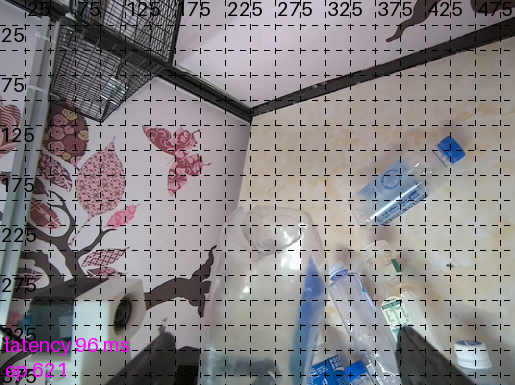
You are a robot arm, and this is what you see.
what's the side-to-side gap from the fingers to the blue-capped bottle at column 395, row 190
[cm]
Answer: Right 16 cm
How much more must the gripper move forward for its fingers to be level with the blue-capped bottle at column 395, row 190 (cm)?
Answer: 24 cm
